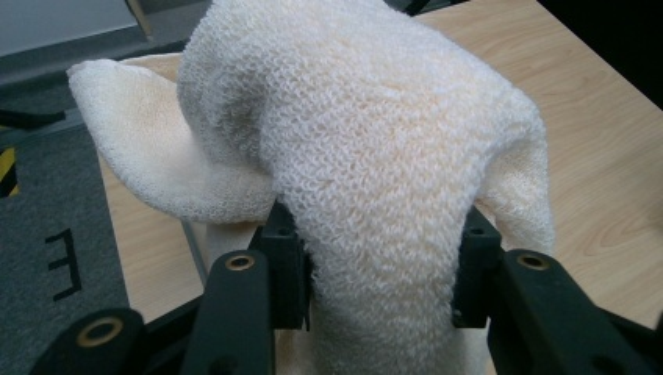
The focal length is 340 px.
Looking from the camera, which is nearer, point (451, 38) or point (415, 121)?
point (415, 121)

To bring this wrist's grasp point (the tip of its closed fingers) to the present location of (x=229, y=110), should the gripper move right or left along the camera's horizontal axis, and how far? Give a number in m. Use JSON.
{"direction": "left", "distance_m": 0.036}

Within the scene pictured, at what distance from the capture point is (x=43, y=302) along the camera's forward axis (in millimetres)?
918

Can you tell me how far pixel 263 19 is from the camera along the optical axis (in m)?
0.082

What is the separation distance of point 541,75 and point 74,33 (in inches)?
59.53

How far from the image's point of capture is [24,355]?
2.830 ft

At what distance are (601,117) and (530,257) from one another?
1.956ft

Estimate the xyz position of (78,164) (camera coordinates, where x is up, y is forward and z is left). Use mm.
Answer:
(76, 1108, 832)

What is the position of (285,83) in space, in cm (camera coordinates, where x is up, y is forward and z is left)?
(2.4, 7.8, 1.1)

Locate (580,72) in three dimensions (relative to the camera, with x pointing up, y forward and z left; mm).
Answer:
(193, 562, -416)

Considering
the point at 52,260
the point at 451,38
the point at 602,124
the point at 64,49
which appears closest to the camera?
the point at 602,124

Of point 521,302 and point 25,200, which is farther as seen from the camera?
point 25,200

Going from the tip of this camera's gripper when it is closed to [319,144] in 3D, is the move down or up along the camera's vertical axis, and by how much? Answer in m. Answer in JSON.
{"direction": "up", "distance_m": 0.017}

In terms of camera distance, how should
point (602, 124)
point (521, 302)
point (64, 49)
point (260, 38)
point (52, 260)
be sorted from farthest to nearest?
point (64, 49) > point (52, 260) > point (602, 124) > point (260, 38) > point (521, 302)

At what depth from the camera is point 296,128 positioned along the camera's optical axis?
0.254 ft

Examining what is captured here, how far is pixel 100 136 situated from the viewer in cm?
13.1

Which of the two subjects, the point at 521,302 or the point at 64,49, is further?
the point at 64,49

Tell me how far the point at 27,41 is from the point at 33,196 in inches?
23.16

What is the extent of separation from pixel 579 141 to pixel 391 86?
550 millimetres

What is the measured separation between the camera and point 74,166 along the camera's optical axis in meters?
1.104

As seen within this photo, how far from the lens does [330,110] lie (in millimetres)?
75

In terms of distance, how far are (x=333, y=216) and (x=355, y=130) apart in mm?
19

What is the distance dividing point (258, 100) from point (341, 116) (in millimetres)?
22

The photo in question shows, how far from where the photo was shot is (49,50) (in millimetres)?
1264

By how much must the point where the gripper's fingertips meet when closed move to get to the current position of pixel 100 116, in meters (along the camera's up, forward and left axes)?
(0.036, 0.021, 0.102)

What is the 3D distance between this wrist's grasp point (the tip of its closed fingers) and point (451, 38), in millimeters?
573

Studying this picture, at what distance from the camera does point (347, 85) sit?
75 mm
